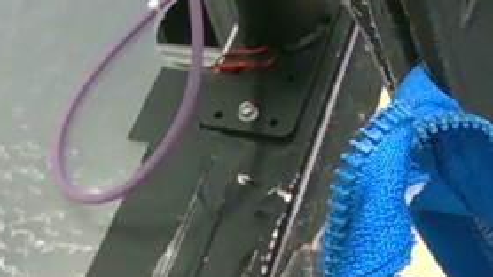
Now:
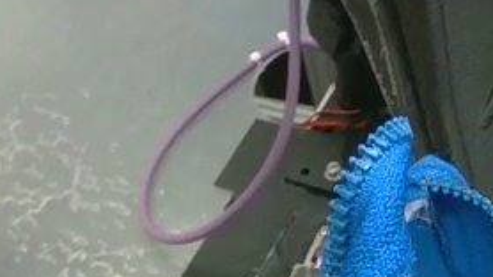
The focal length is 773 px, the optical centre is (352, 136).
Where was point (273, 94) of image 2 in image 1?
[178, 40]
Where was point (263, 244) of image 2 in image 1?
[185, 192]
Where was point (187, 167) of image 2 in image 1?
[97, 124]
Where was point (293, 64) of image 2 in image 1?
[194, 8]
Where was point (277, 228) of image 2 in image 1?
[197, 174]
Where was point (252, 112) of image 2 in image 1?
[158, 61]
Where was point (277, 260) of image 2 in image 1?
[200, 205]
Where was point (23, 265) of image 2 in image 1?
out of view
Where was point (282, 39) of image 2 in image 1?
out of view
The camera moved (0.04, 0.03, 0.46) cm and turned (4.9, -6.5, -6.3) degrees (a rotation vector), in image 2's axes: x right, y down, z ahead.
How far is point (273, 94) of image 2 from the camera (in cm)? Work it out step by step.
Same point in image 1: (178, 40)
Lens distortion: small
With the camera's turn undone = (178, 40) rotated by (-4.9, 6.5, 6.3) degrees = (277, 94)
Parallax in x = 277 − 273 = 4 px, too small to triangulate
Estimated depth ≈ 61.4 cm
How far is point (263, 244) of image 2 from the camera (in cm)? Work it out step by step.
Same point in image 1: (185, 192)
Lens distortion: small
With the camera's turn undone = (185, 192) rotated by (-4.9, 6.5, 6.3) degrees = (265, 244)
Parallax in x = 265 − 263 = 2 px, too small to triangulate
Estimated depth ≈ 52.2 cm
